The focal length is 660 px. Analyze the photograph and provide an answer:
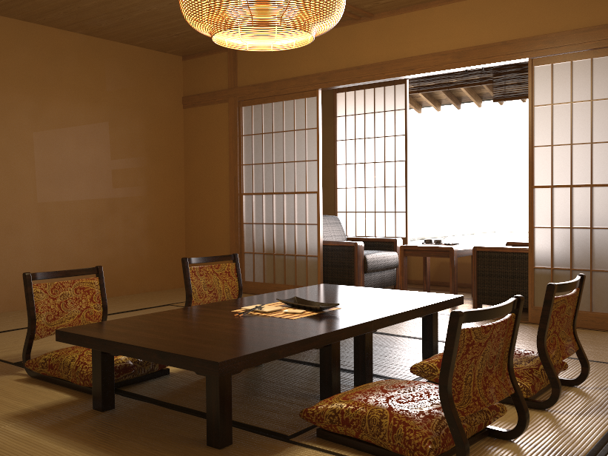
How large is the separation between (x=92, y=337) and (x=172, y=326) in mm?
357

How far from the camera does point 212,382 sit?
240cm

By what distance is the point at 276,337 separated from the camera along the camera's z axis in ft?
8.61

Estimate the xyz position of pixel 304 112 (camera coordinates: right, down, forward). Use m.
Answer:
(0.00, -1.75, 9.95)

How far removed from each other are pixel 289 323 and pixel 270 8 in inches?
54.4

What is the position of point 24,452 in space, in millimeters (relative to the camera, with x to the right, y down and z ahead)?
(-1016, 816, 2364)

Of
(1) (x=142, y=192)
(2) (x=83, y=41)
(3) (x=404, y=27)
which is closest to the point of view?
(3) (x=404, y=27)

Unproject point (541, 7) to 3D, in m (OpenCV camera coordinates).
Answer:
(1.71, -1.59, 4.75)

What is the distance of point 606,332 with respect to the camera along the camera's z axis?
14.9ft

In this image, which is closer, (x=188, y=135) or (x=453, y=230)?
(x=188, y=135)

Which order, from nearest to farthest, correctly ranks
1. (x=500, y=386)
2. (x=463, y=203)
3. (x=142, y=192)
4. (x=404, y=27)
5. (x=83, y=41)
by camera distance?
1. (x=500, y=386)
2. (x=404, y=27)
3. (x=83, y=41)
4. (x=142, y=192)
5. (x=463, y=203)

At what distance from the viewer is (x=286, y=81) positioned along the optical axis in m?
6.16

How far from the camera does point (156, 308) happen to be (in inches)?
224

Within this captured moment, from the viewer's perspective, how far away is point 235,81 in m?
6.58

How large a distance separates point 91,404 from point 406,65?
147 inches

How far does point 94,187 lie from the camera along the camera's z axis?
20.3ft

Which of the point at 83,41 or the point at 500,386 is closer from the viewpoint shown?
the point at 500,386

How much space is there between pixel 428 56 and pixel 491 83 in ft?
5.81

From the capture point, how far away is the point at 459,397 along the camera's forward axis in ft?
7.16

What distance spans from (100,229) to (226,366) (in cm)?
436

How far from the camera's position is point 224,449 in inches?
94.2

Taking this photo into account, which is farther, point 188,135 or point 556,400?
point 188,135

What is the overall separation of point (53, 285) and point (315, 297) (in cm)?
144
